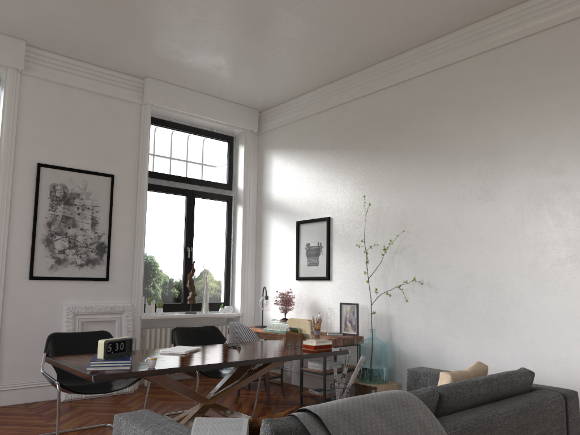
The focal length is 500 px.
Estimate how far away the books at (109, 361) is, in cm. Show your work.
Edges: (91, 359), (131, 360)
Physical size ≈ 26.7 cm
Size in the image = √((131 - 91)² + (360 - 359)²) = 40 px
Distance = focal length · physical size / size in the image = 500 · 26.7 / 40 = 333.8 cm
